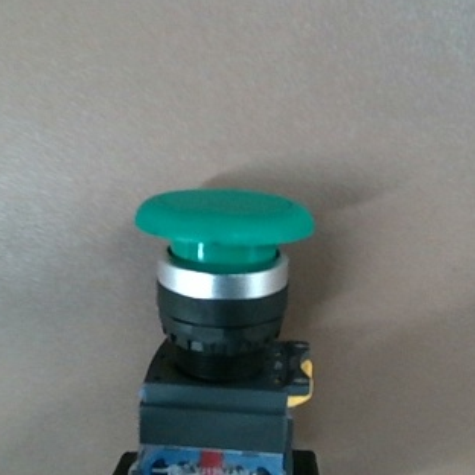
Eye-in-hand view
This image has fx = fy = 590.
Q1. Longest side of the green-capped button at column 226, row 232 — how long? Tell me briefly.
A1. It's 3.6cm long.

